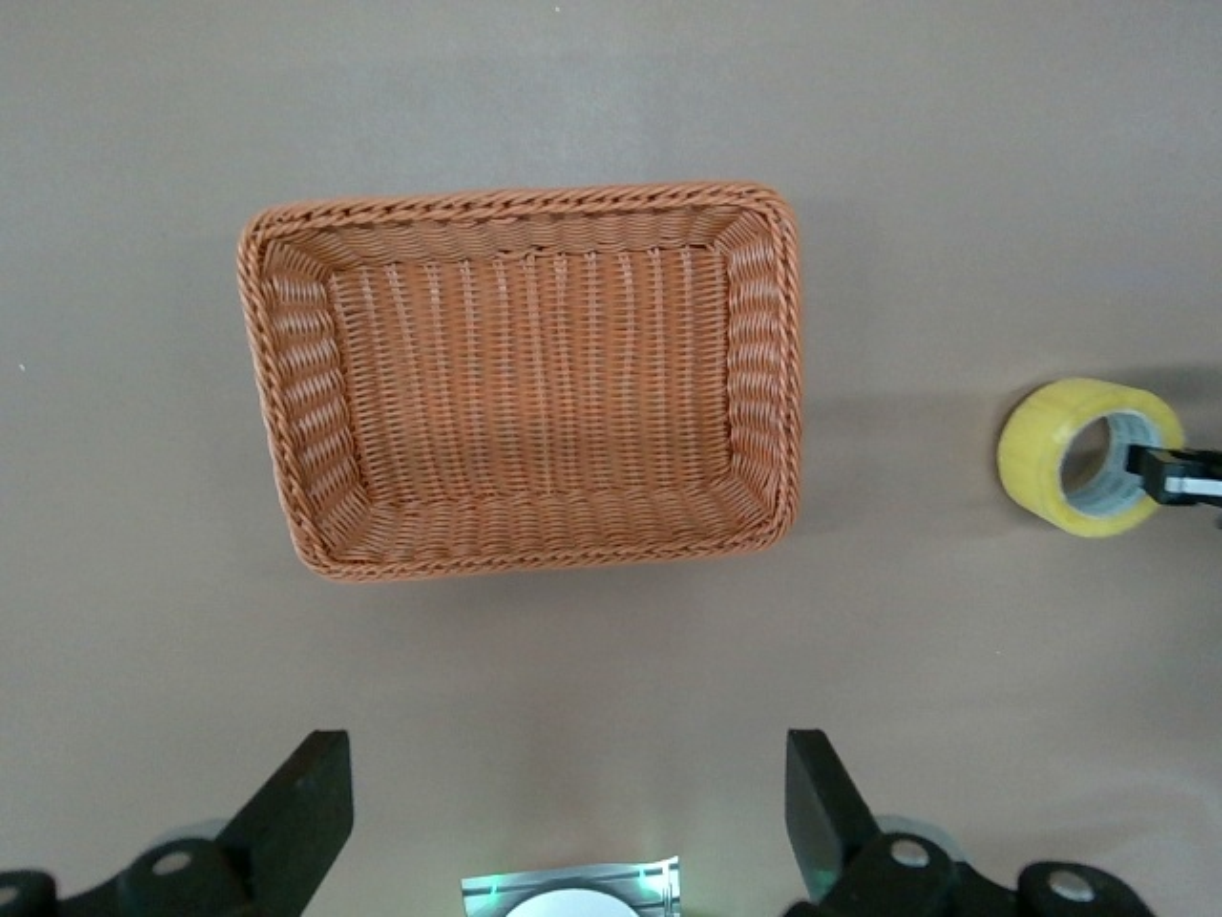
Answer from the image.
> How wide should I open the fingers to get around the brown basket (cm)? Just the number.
24.1
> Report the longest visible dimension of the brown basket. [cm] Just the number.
33.9
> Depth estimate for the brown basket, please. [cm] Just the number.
53.0
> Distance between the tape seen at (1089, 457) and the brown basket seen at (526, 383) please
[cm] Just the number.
44.6
